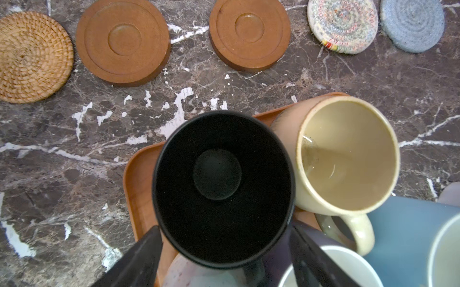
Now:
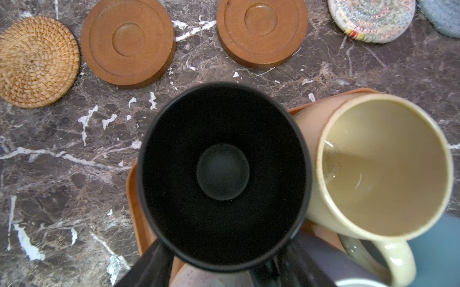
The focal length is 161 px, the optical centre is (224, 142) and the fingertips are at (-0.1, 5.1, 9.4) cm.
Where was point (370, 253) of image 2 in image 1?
[342, 231]
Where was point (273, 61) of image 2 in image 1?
[260, 66]
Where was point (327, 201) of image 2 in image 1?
[308, 188]
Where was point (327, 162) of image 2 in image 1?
[307, 156]
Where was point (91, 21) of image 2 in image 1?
[86, 20]
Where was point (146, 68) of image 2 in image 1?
[142, 67]
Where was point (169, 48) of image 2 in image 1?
[164, 49]
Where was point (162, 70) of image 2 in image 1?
[157, 70]
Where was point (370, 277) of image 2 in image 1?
[344, 246]
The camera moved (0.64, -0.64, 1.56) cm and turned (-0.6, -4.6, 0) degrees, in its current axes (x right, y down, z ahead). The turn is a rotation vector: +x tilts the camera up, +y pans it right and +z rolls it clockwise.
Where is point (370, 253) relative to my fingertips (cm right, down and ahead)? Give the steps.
Same point in image 1: (342, 231)
Lens distortion: small
With the camera's turn undone = (342, 231) rotated by (0.6, 4.6, 0) degrees = (362, 235)
Disparity in y = 235 - 253 = -18 px
Pixels from centre = 235 - 142 = 93 px
Depth = (focal length * move down - pixels from centre * move ahead) / disparity = (161 * (-0.64) - 93 * 1.56) / (-18) = (-103.04 - 145.08) / (-18) = -248.12 / (-18) = 13.8 cm
Right of the camera ≈ 12.6 cm
Down from the camera ≈ 8.9 cm
Offset = (right, down, depth) - fingertips = (12.6, 8.9, 13.8) - (-0.1, 5.1, 9.4) = (12.7, 3.8, 4.4) cm
Would the fingertips close on that exact spot? no
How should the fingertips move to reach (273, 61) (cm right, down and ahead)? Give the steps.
Same point in image 1: (260, 66)
Lens distortion: small
With the camera's turn undone = (260, 66) rotated by (0.6, 4.6, 0) degrees = (274, 62)
Disparity in x = 274 - 273 = 1 px, too small to triangulate
Depth ≈ 18.7 cm
Right of the camera ≈ 5.7 cm
Down from the camera ≈ -8.9 cm
Offset = (right, down, depth) - fingertips = (5.7, -8.9, 18.7) - (-0.1, 5.1, 9.4) = (5.8, -14.0, 9.3) cm
Would the fingertips close on that exact spot? no
